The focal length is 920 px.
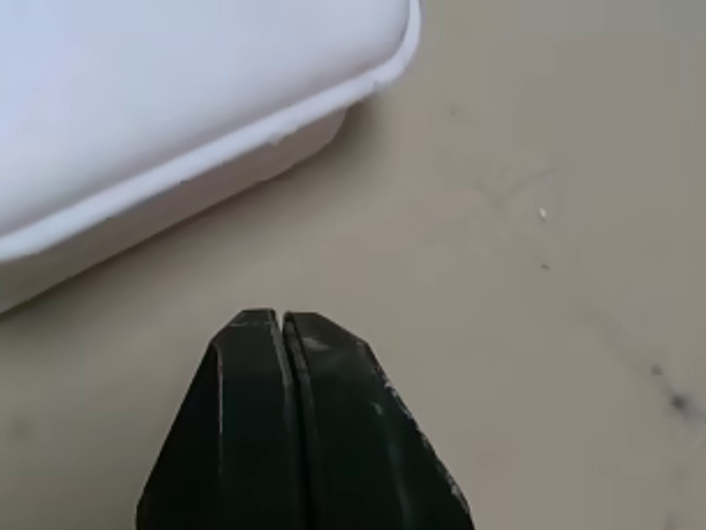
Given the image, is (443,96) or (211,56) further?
(443,96)

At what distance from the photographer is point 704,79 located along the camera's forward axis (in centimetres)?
19.3

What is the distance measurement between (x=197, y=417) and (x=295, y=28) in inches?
2.23

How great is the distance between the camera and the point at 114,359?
11.8cm

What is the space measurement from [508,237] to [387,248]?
23mm

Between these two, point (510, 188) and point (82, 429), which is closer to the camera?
point (82, 429)

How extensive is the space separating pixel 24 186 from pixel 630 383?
0.107 meters

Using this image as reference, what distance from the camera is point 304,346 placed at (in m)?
0.105

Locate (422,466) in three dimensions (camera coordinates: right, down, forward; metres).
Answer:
(0.007, 0.020, 0.091)

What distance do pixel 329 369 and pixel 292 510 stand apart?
2.2 centimetres

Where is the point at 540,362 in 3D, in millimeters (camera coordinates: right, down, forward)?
(29, 16, 152)

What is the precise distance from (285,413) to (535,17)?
4.27 inches

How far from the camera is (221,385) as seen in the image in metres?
0.097

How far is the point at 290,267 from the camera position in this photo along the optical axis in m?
0.136

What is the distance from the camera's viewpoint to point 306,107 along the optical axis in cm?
12.2

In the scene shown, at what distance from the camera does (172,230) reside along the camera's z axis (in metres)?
0.128

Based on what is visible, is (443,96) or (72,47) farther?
(443,96)

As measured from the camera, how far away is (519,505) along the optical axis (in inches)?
5.60

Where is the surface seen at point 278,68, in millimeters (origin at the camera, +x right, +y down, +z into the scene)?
(-10, -26, 121)

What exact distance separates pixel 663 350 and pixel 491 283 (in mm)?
35

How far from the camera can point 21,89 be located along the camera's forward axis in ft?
0.331
